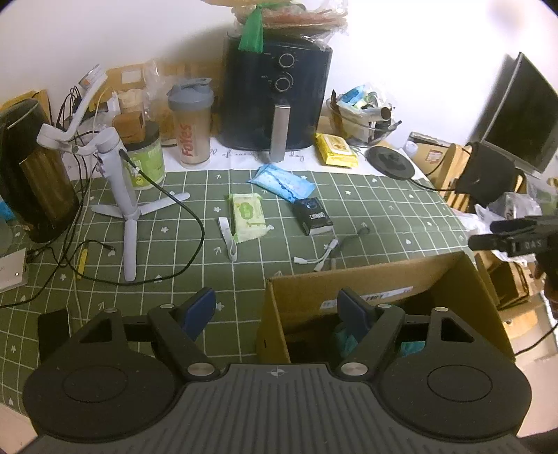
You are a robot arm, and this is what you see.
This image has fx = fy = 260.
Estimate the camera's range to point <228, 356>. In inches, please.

Roughly 12.5 in

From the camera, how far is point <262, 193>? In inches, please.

Roughly 20.8 in

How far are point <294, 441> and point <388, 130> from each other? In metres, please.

Roughly 0.740 m

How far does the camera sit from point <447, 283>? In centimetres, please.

Roughly 29.3 cm

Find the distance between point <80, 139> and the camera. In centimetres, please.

Roughly 50.6 cm

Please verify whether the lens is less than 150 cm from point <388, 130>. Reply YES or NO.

YES

